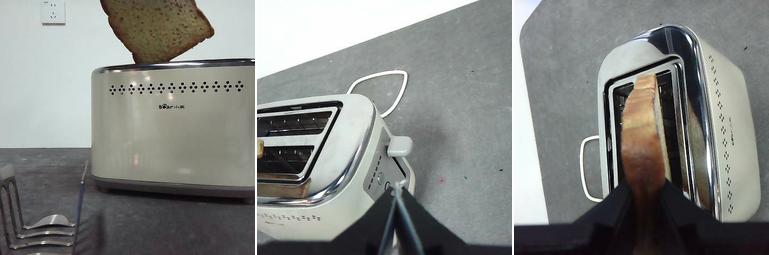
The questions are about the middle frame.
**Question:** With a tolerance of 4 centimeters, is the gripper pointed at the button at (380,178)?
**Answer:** no

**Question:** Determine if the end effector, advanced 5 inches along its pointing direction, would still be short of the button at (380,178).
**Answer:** yes

